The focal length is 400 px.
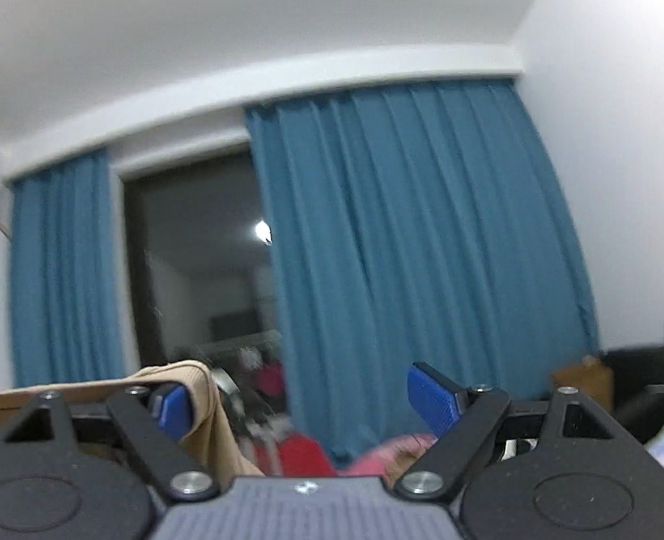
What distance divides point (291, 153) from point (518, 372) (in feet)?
5.00

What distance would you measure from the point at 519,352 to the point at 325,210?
3.766 feet

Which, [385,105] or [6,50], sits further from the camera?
[385,105]

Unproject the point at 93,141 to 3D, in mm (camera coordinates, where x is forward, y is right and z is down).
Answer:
(1757, -1257, -699)

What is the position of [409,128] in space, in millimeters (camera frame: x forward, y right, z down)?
(1947, 407, -733)

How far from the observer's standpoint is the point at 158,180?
6.883 feet

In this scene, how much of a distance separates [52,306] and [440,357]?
1.92 m

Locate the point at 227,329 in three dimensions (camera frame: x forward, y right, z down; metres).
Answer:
(1.915, -0.522, 0.295)

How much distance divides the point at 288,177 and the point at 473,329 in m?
1.14

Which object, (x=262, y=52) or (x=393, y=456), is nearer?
(x=393, y=456)

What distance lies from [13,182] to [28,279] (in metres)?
0.67

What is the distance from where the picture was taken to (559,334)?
1720 millimetres

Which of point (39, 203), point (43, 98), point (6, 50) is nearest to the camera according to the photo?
point (6, 50)

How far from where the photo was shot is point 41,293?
1.67 m

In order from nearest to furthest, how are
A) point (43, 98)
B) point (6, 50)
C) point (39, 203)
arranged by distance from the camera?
point (6, 50), point (43, 98), point (39, 203)

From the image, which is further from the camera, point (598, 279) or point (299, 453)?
point (598, 279)

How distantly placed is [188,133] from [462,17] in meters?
1.64

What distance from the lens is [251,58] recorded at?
1.82 metres

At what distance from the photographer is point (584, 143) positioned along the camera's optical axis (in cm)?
158.0

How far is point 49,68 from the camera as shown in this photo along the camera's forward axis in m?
1.36

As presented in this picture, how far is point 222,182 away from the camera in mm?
2101

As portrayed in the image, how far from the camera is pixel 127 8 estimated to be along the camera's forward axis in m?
1.25

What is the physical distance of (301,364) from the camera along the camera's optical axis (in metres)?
1.67
